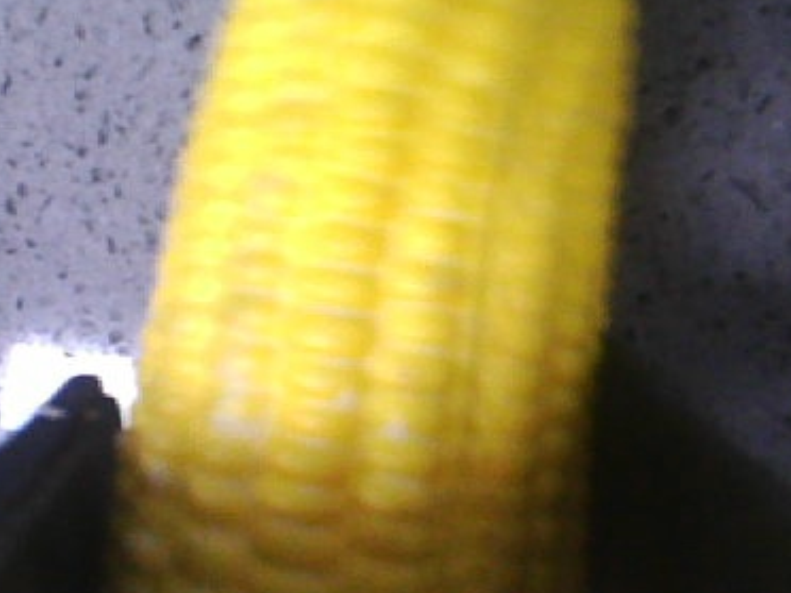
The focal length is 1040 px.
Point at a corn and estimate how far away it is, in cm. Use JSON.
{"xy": [351, 479], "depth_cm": 8.8}
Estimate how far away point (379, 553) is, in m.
0.087
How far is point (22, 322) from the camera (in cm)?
14.6
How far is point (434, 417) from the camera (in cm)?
8.9
